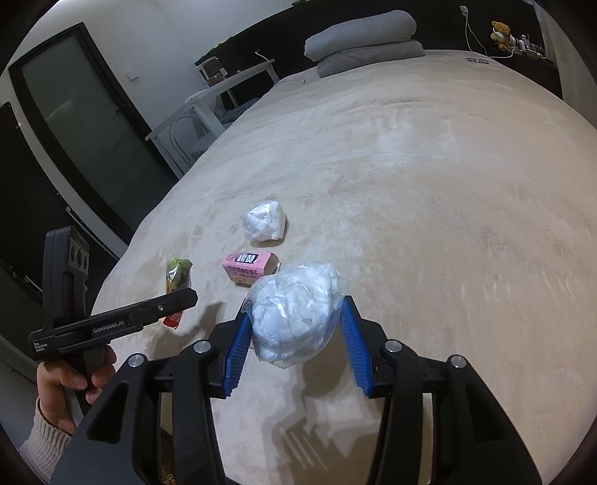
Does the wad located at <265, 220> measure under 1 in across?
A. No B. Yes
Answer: A
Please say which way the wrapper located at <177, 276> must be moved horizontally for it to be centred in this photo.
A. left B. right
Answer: B
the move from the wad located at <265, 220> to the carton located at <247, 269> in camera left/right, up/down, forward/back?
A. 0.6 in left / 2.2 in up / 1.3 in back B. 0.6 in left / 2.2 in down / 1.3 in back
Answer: B
